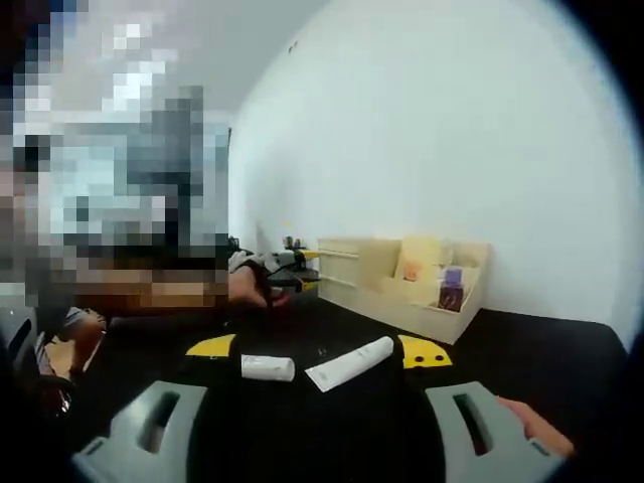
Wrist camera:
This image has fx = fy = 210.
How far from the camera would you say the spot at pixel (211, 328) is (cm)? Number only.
31.0
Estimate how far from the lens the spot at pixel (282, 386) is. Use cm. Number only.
18.8
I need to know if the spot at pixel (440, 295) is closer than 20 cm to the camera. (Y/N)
N
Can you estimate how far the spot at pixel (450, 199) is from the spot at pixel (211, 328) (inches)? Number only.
22.4
